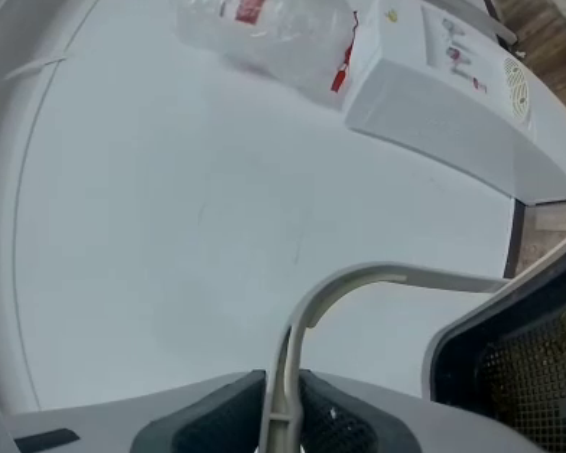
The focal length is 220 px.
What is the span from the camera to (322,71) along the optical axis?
1.652ft

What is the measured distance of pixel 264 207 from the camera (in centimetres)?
59.9

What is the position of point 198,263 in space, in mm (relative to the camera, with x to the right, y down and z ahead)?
(-238, 99, 580)

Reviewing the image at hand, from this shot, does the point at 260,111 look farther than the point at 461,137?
Yes

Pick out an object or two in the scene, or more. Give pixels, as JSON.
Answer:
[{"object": "plastic bottle", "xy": [263, 12]}]

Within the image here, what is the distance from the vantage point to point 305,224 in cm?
59.8

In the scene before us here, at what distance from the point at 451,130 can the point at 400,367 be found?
2.280 ft

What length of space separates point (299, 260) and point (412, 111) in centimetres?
46.0

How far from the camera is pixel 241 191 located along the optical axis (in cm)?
60.2

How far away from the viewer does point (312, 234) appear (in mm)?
596

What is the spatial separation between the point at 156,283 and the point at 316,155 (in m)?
0.596

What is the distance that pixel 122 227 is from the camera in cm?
58.3

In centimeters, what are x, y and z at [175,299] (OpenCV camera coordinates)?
(-31.6, 20.6, 57.0)

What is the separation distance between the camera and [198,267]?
579 mm

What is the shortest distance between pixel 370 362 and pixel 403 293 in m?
0.239

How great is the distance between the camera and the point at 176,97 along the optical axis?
2.042 feet

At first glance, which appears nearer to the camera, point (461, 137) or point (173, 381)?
point (461, 137)
